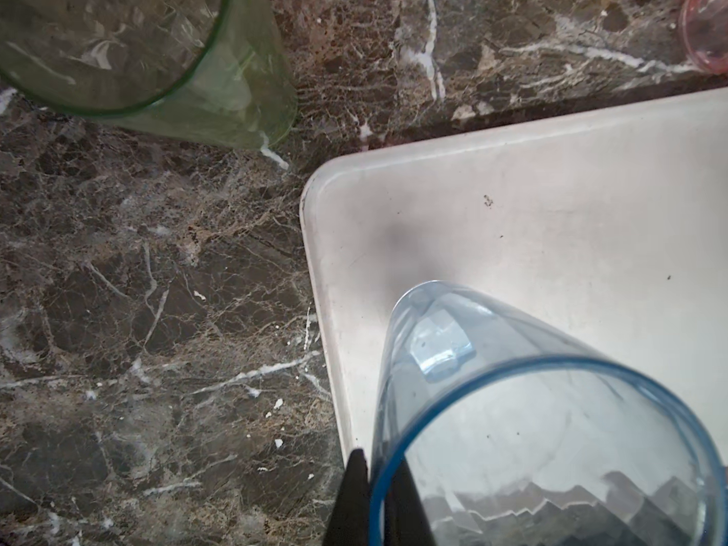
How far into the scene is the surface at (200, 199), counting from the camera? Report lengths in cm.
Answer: 24.4 centimeters
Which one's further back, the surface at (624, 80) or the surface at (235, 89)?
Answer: the surface at (624, 80)
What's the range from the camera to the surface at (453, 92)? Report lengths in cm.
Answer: 22.7 centimeters
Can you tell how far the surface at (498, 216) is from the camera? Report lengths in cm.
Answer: 23.6 centimeters
